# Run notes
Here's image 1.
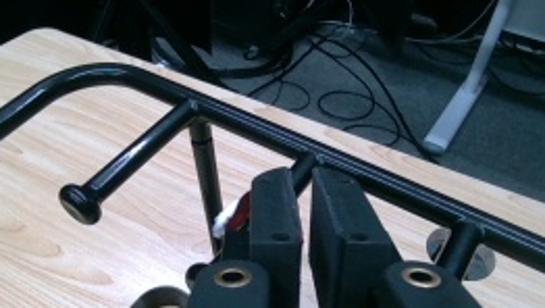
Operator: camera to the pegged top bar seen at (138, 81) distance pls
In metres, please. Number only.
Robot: 0.156
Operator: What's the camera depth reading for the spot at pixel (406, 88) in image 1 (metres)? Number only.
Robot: 1.584
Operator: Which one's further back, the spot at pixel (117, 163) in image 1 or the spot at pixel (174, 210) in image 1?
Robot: spot at pixel (174, 210) in image 1
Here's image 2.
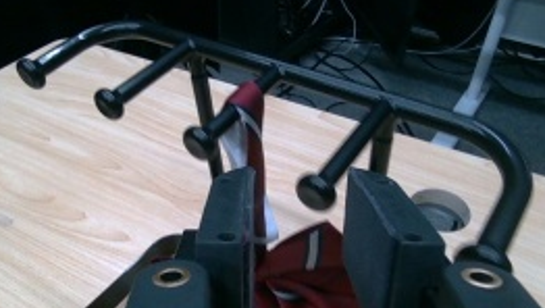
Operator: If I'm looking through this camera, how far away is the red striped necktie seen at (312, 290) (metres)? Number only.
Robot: 0.212
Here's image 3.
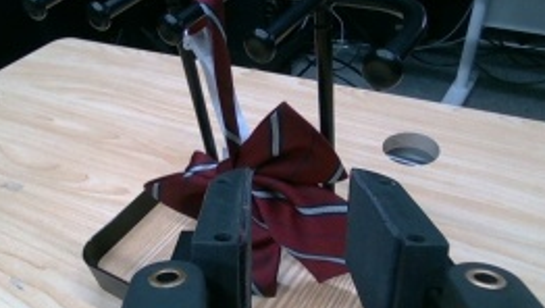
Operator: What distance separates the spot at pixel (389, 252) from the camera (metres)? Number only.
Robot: 0.076
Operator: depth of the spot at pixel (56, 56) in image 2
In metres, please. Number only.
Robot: 0.195
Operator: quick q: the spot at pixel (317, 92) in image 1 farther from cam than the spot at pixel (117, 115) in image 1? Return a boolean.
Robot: true
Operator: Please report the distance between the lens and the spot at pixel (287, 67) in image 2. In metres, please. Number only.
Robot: 0.175
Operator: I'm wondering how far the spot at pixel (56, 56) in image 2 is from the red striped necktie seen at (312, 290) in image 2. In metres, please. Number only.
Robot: 0.155
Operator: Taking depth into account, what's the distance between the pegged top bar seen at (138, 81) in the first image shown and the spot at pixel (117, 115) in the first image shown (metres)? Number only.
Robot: 0.309
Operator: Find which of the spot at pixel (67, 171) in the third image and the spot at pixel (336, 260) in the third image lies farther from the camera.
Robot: spot at pixel (67, 171) in the third image
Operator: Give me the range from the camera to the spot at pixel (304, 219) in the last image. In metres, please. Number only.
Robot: 0.255
